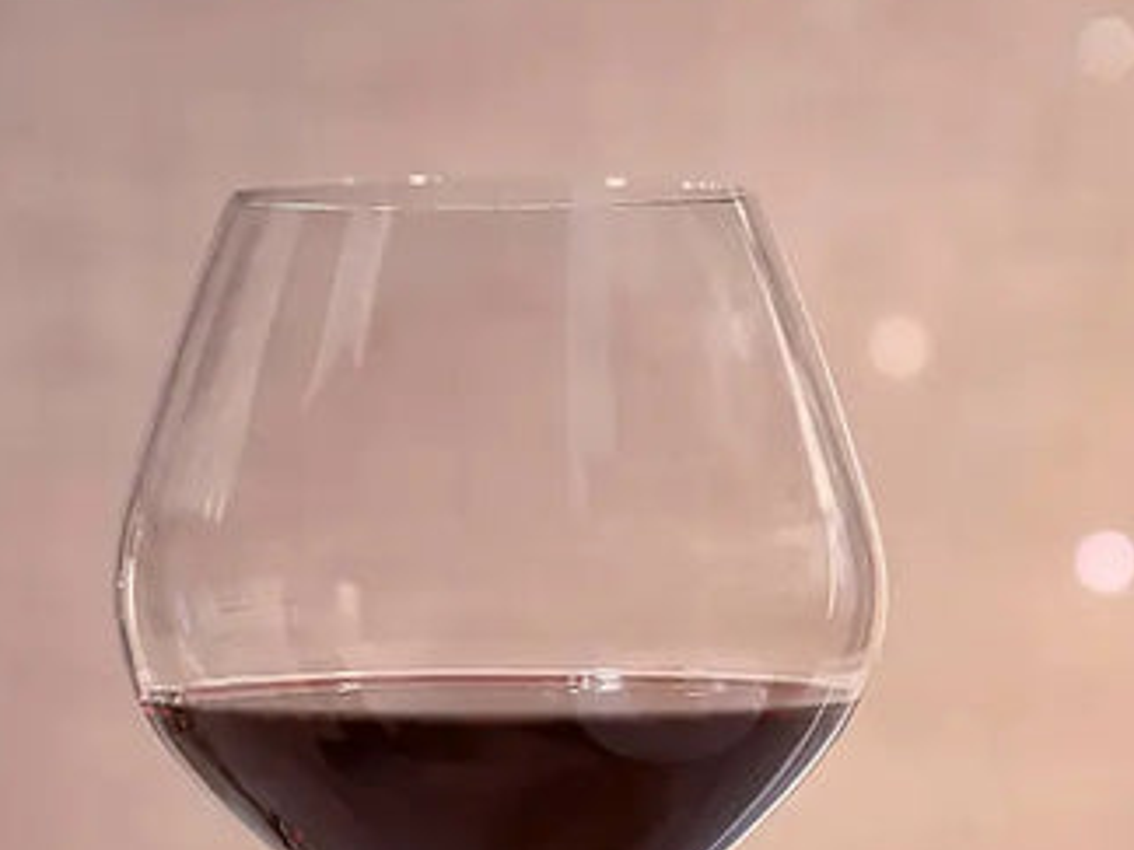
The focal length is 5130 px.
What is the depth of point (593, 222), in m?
0.767
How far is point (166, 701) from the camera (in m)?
0.770
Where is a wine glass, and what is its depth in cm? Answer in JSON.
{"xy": [498, 736], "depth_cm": 75.5}
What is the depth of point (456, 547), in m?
0.754
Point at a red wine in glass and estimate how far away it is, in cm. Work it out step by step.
Location: (502, 792)
Edges: (215, 792), (817, 757)
Span in the image = √((817 - 215)² + (792 - 757)²) = 603 px
True span ≈ 9.0 cm
Depth = focal length × true span / span in the image = 5130 × 9.0 / 603 = 76.6 cm
